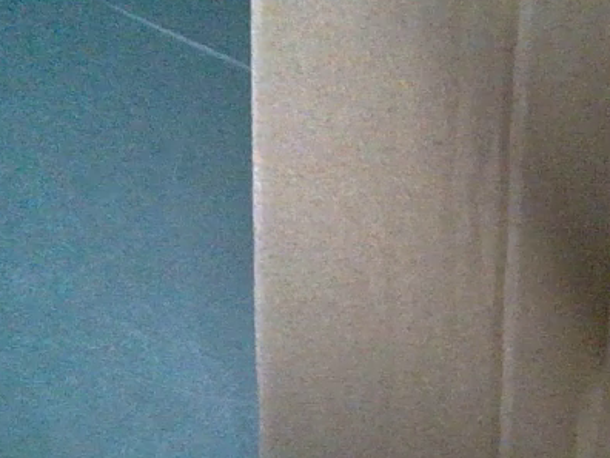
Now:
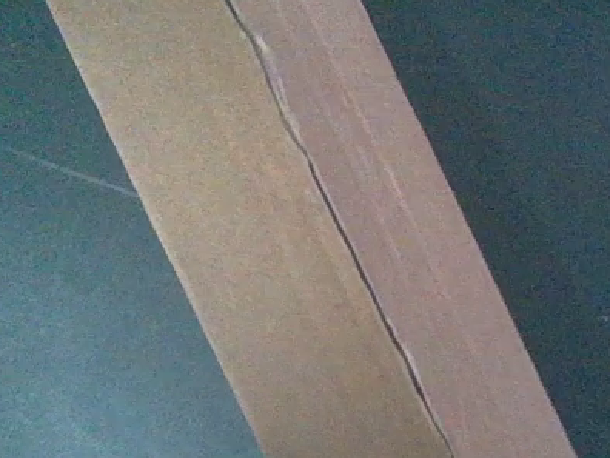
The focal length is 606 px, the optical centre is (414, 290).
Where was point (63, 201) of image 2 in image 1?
[179, 74]
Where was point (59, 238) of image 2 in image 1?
[174, 120]
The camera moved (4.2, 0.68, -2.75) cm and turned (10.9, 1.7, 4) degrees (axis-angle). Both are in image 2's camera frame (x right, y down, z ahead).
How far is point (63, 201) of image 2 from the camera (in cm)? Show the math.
In image 1: (179, 74)
Lens distortion: small
Corrected for the turn = (179, 74) rotated by (-10.9, -1.7, -4) degrees = (159, 212)
Parallax in x = 159 - 63 = 96 px
Pixels from centre = 159 - 414 = -255 px
Depth = (focal length * move right - pixels from centre * move ahead) / parallax = (606 * 4.2 - (-255) * (-2.75)) / 96 = (2545.2 - 701.25) / 96 = 1843.95 / 96 = 19.2 cm
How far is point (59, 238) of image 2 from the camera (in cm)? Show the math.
In image 1: (174, 120)
Lens distortion: small
Corrected for the turn = (174, 120) rotated by (-10.9, -1.7, -4) degrees = (154, 255)
Parallax in x = 154 - 59 = 95 px
Pixels from centre = 154 - 414 = -260 px
Depth = (focal length * move right - pixels from centre * move ahead) / parallax = (606 * 4.2 - (-260) * (-2.75)) / 95 = (2545.2 - 715) / 95 = 1830.2 / 95 = 19.3 cm
